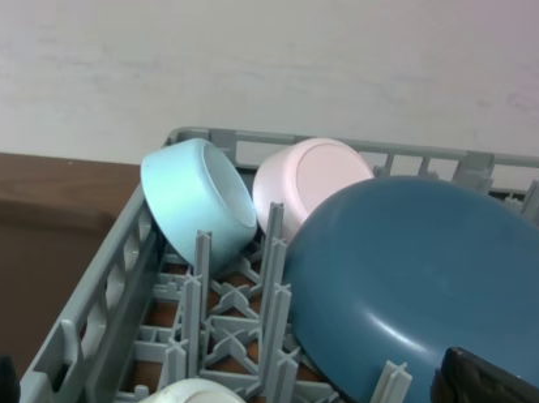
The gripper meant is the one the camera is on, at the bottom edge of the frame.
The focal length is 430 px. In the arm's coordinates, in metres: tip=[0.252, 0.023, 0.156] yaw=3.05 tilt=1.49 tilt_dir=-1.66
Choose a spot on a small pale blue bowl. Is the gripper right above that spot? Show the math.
Small pale blue bowl: pixel (195, 189)
Where the gripper would land: below the picture
Gap right in the picture ≈ -0.019 m
Gap up in the picture ≈ 0.230 m
Picture right, in the arm's axes = (cos(yaw), sin(yaw)) = (cos(3.05), sin(3.05)) = (-0.996, 0.091)
Picture up, in the arm's axes = (-sin(yaw), cos(yaw)) = (-0.091, -0.996)
Move = gap right × picture right + gap up × picture up = -0.019 × (-0.996, 0.091) + 0.230 × (-0.091, -0.996) = (-0.002, -0.231) m
Goal = tip + move = (0.252, 0.023) + (-0.002, -0.231) = (0.250, -0.208) m
Length of the move = √((-0.002)² + (-0.231)²) = 0.231 m
Lined up (within 0.02 m)? 0.231 ≥ 0.02, so no
